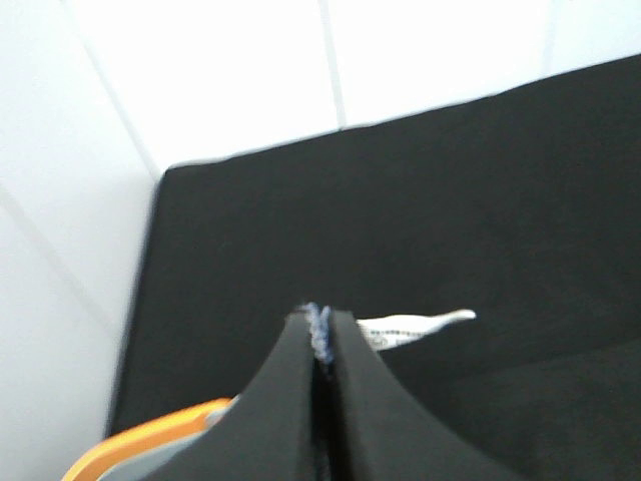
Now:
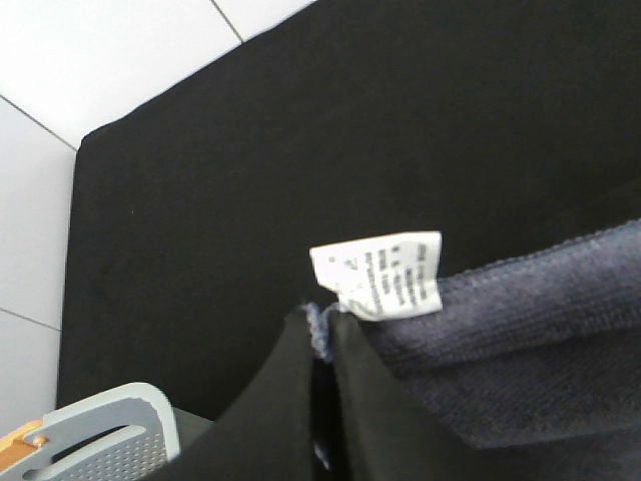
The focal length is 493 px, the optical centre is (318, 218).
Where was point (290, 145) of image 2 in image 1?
[382, 223]
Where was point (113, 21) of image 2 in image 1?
[254, 86]
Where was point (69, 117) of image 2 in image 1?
[176, 150]
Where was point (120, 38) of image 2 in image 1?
[252, 100]
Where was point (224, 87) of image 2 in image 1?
[317, 162]
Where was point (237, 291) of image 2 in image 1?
hidden
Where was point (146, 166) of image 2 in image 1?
[233, 209]
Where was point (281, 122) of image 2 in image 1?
[373, 203]
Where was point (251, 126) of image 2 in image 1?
[343, 199]
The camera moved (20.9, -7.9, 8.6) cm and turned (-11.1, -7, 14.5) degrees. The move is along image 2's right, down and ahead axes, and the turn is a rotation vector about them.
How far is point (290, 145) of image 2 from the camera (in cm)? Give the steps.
In image 1: (382, 223)
Lens distortion: small
Without the rotation = (382, 223) rotated by (11.1, 7, -14.5) degrees = (433, 101)
Shift in x = 433 - 290 = 143 px
Pixels from centre = 433 - 318 = 115 px
Depth = (focal length × move right - pixels from centre × move ahead) / shift = (493 × 20.9 - 115 × 8.6) / 143 = (10303.7 - 989) / 143 = 9314.7 / 143 = 65.1 cm
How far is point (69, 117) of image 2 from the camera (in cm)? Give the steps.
In image 1: (176, 150)
Lens distortion: small
Without the rotation = (176, 150) rotated by (11.1, 7, -14.5) degrees = (210, 85)
Shift in x = 210 - 69 = 141 px
Pixels from centre = 210 - 318 = -108 px
Depth = (focal length × move right - pixels from centre × move ahead) / shift = (493 × 20.9 - (-108) × 8.6) / 141 = (10303.7 - (-928.8)) / 141 = 11232.5 / 141 = 79.7 cm
